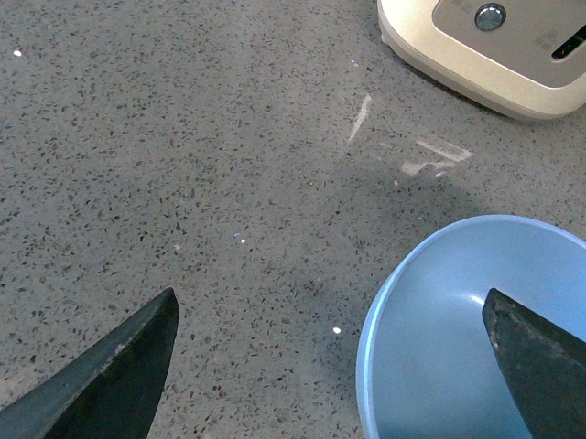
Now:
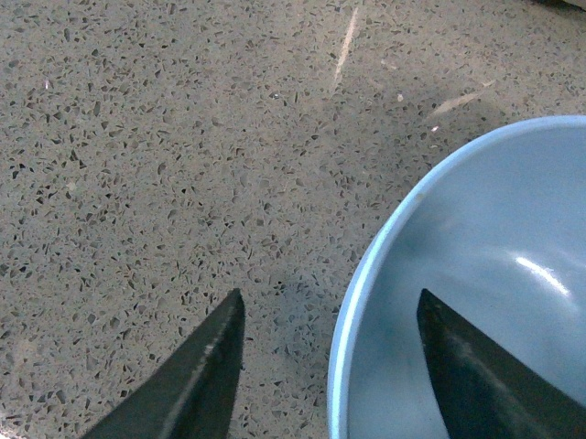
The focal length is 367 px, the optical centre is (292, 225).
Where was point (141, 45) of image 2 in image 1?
[219, 148]
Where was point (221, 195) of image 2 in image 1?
[275, 253]
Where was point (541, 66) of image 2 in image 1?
[495, 159]
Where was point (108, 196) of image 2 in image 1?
[201, 253]
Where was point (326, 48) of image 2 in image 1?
[344, 149]
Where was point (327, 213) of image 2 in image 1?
[347, 265]
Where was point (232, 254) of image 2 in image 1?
[284, 294]
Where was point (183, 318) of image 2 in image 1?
[253, 337]
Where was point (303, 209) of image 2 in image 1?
[331, 263]
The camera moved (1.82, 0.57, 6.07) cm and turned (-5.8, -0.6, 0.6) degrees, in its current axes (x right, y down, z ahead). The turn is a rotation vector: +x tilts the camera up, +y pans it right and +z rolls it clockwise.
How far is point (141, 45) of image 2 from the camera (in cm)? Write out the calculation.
Match in image 1: (219, 148)
Lens distortion: small
Corrected for the turn = (219, 148) rotated by (5.8, 0.6, -0.6) degrees = (220, 109)
Parallax in x = 220 - 141 = 79 px
Pixels from centre = 220 - 292 = -72 px
Depth = (focal length * move right - pixels from centre * move ahead) / parallax = (367 * 1.82 - (-72) * 6.07) / 79 = (667.94 - (-437.04)) / 79 = 1104.98 / 79 = 14.0 cm
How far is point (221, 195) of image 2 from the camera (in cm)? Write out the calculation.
Match in image 1: (275, 253)
Lens distortion: small
Corrected for the turn = (275, 253) rotated by (5.8, 0.6, -0.6) degrees = (279, 216)
Parallax in x = 279 - 221 = 58 px
Pixels from centre = 279 - 292 = -13 px
Depth = (focal length * move right - pixels from centre * move ahead) / parallax = (367 * 1.82 - (-13) * 6.07) / 58 = (667.94 - (-78.91)) / 58 = 746.85 / 58 = 12.9 cm
